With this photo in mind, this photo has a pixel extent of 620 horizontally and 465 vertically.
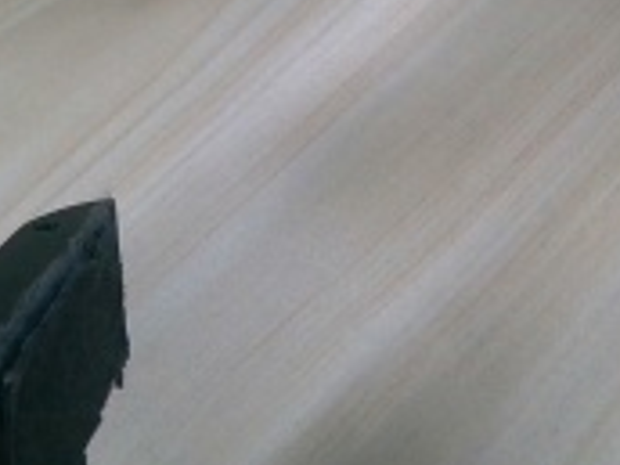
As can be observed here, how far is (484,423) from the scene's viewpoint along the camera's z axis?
0.496 feet

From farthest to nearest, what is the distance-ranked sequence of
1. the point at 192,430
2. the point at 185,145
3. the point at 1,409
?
1. the point at 185,145
2. the point at 192,430
3. the point at 1,409

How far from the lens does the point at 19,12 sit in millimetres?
193

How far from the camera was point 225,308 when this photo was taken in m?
0.161

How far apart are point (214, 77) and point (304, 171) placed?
33 mm

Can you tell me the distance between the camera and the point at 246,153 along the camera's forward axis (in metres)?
0.176

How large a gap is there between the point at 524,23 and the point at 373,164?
0.188ft

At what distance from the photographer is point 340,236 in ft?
0.551

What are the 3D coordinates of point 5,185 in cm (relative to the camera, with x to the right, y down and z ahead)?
(-6.7, -1.0, 17.2)

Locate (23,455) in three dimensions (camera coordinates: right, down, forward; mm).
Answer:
(-24, 19, 68)

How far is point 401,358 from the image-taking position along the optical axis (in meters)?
0.157

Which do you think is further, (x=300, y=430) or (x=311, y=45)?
(x=311, y=45)

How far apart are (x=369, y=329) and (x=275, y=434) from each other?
0.028m

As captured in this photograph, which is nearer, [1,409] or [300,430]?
[1,409]

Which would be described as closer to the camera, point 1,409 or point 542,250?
point 1,409

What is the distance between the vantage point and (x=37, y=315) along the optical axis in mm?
73

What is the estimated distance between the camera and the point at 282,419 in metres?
0.151

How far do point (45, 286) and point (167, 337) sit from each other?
83 mm

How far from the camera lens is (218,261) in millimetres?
165

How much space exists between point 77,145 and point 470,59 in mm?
95

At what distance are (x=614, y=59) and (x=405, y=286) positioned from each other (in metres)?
0.081

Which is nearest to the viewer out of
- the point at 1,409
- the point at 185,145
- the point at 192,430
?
the point at 1,409

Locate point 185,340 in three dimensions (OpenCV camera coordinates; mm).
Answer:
(-25, 21, 158)
